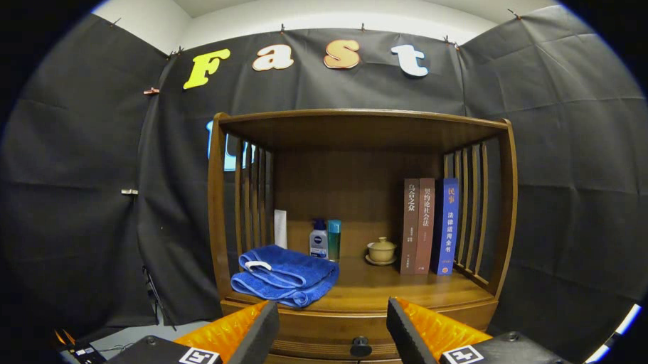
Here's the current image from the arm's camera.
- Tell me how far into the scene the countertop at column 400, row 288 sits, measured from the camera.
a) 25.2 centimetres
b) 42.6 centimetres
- b) 42.6 centimetres
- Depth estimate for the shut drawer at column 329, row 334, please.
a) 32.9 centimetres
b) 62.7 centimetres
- a) 32.9 centimetres
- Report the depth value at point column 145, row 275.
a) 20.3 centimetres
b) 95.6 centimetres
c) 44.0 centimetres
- b) 95.6 centimetres
